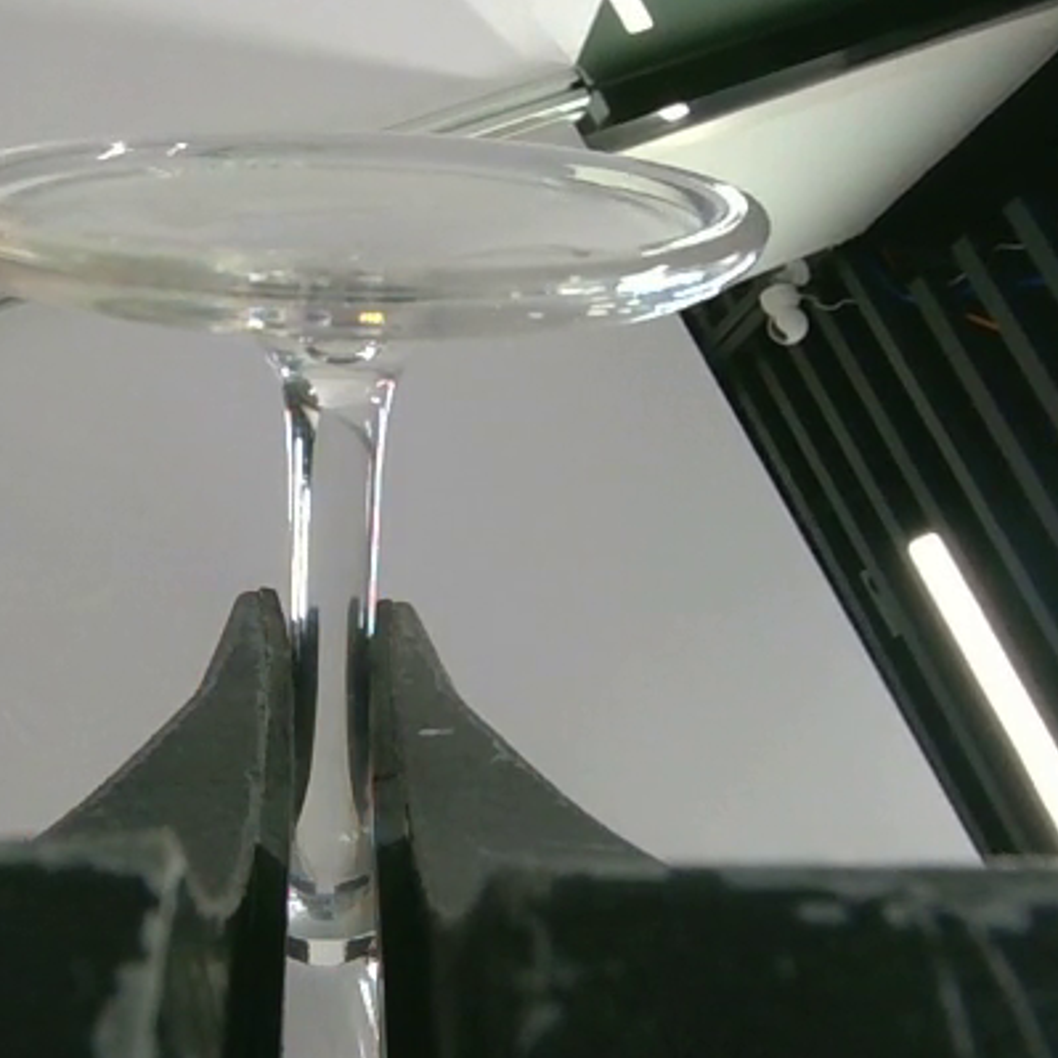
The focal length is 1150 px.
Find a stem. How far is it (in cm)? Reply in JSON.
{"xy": [332, 391], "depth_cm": 11.9}
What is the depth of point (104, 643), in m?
0.797
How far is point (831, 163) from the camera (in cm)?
201.7
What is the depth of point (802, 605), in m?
0.850
